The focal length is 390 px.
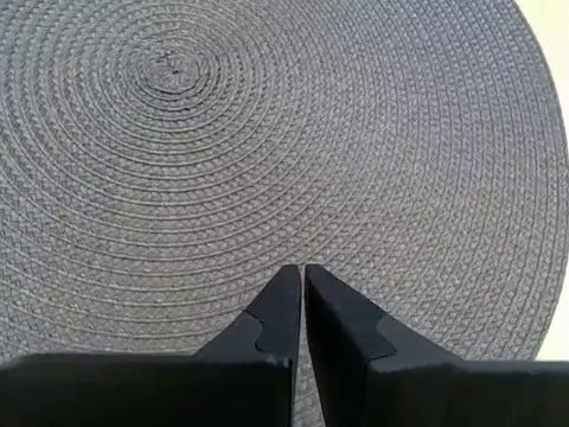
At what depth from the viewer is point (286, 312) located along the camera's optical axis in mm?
75

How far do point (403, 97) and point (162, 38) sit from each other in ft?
0.37

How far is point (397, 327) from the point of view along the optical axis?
0.230ft

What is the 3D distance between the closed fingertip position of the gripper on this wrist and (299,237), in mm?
42

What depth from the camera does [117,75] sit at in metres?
0.16

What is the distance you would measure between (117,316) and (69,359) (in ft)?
0.34

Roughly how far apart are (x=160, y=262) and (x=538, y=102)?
0.19 m

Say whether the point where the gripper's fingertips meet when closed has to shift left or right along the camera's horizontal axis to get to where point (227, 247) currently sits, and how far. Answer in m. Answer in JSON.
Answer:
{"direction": "left", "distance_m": 0.027}

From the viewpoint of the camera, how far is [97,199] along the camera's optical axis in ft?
0.47

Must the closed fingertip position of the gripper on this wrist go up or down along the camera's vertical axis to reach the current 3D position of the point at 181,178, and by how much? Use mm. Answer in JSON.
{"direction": "up", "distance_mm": 34}

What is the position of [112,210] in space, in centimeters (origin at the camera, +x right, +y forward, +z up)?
(-6.5, 14.1, 0.1)

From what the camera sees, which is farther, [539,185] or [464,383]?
[539,185]

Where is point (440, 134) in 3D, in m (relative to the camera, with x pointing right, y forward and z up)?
(0.069, 0.174, 0.035)

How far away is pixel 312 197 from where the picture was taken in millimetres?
157

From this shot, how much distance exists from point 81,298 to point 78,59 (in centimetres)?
10.1

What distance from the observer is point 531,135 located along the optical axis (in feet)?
0.60

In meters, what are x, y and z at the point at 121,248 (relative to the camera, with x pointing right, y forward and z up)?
(-0.060, 0.138, -0.013)

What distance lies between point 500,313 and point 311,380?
7.9 cm

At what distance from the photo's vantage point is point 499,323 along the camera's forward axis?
0.15 metres

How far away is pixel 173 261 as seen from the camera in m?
0.14

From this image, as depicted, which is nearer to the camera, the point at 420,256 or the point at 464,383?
the point at 464,383

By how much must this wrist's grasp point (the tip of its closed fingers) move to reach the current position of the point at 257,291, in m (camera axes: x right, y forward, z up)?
(-0.015, 0.031, -0.009)

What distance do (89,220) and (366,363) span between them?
118 mm

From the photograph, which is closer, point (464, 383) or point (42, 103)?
point (464, 383)

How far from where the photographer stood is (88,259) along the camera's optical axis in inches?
5.28
